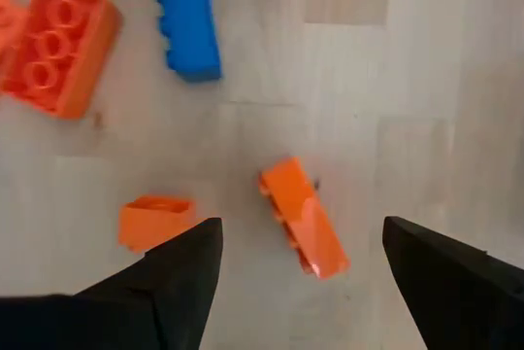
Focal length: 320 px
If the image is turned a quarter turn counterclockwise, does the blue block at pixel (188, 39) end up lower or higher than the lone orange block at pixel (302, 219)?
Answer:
lower
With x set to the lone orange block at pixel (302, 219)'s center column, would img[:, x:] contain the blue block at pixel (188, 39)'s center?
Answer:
no
